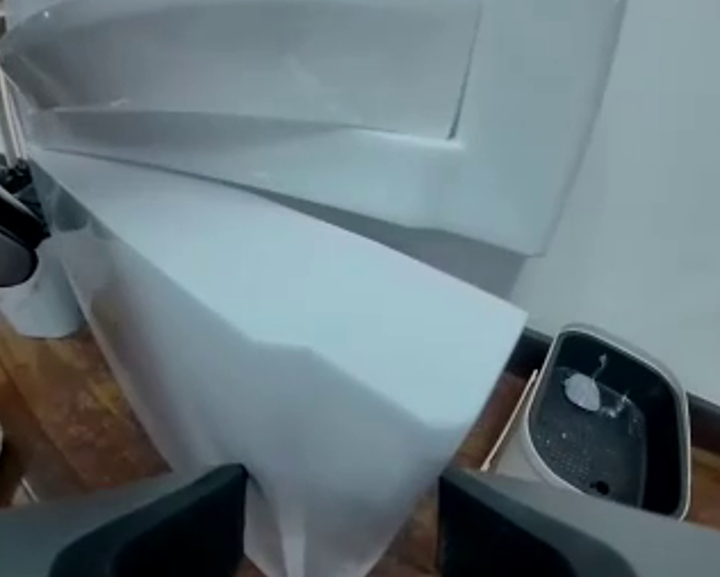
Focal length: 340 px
**distance camera the surface at [87, 461]**
0.348 m

**which one closer to camera, the surface at [477, 101] or the spot located at [604, 411]?**
The surface at [477, 101]

**Give me the range from the camera to the surface at [545, 411].**
0.335 m

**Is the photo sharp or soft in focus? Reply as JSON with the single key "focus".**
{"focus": "soft"}

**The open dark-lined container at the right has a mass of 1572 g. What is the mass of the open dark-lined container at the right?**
1572 g

**Not the pixel distance, the real one: how far is the surface at [383, 64] from the spot located at [604, 411]?**
0.425 m

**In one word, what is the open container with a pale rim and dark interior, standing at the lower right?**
Bin

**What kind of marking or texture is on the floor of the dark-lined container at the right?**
Small dots or specks

